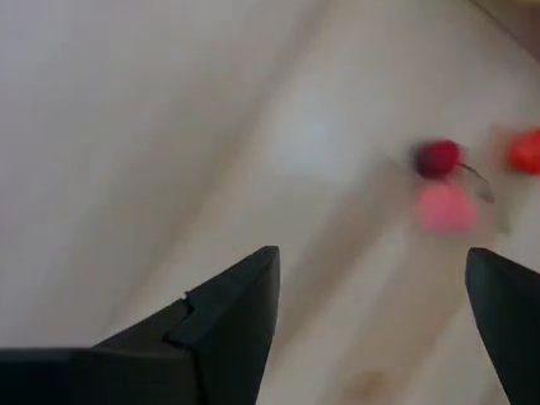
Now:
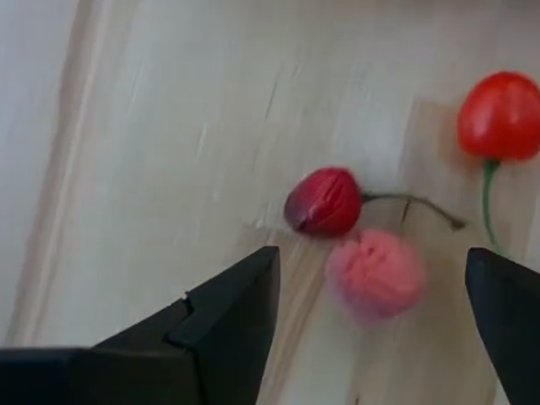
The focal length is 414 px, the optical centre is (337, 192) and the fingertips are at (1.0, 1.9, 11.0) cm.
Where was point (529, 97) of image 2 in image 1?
out of view
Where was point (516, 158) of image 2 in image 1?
[531, 172]
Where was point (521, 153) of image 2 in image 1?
[535, 171]
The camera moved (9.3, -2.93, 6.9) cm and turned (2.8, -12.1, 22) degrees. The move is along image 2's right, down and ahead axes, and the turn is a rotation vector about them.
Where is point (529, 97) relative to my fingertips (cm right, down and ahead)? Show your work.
Match in image 1: out of view, so can't triangulate
Estimated depth ≈ 10.7 cm
Right of the camera = (x - centre x) × depth / focal length = (529 - 337) × 10.7 / 414 = 5.0 cm
Down from the camera = (y - centre y) × depth / focal length = (97 - 192) × 10.7 / 414 = -2.5 cm
Offset = (right, down, depth) - fingertips = (5.0, -2.5, 10.7) - (1.0, 1.9, 11.0) = (4.0, -4.4, -0.3) cm
Would closing now pinch that exact spot? no
